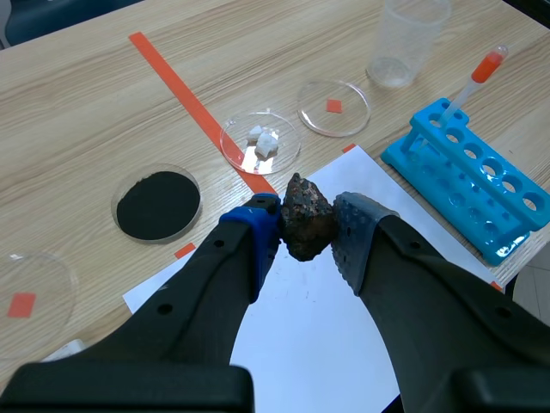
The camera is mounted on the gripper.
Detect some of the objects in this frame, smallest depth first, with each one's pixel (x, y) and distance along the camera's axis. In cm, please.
- white chunk: [74, 347], 26.6 cm
- white paper sheet: [307, 344], 29.0 cm
- clear petri dish: [38, 292], 29.6 cm
- black powder: [161, 205], 34.0 cm
- blue test tube rack: [494, 205], 34.0 cm
- clear plastic cup: [408, 30], 36.9 cm
- white chunk: [266, 144], 37.1 cm
- white chunk: [254, 132], 37.9 cm
- clear petri dish: [238, 145], 38.4 cm
- clear petri dish: [332, 108], 41.9 cm

